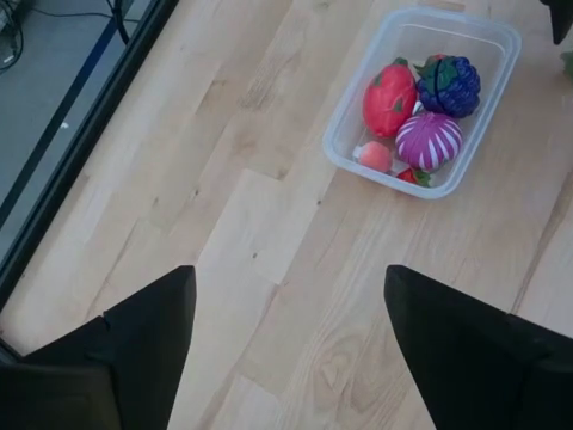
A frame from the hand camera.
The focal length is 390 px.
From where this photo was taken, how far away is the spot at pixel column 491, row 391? I'd say 0.068 m.
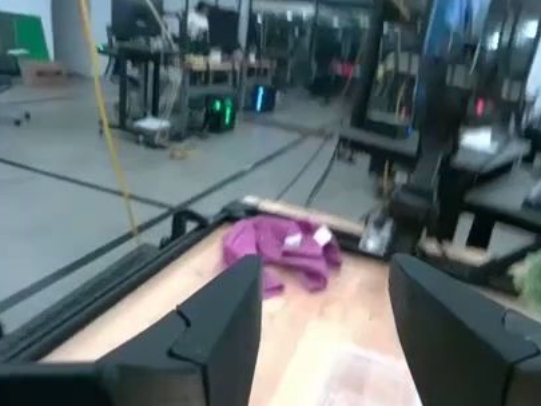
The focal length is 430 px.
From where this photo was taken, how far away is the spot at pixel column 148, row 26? I'd say 4.258 m.
